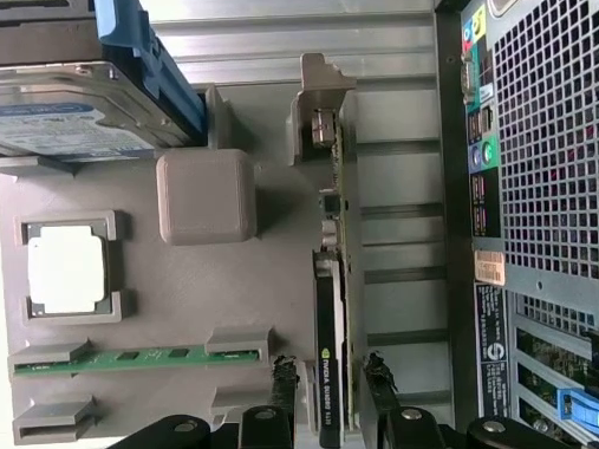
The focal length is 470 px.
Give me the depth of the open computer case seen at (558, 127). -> It's about 18.3cm away.
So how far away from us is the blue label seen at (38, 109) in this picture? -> Somewhere near 16.8cm.
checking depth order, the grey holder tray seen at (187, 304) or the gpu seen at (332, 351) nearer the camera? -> The gpu is nearer.
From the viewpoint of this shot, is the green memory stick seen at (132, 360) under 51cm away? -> Yep.
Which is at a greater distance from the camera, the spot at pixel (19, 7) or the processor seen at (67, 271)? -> The processor seen at (67, 271) is further away.
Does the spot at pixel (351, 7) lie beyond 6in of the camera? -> Yep.
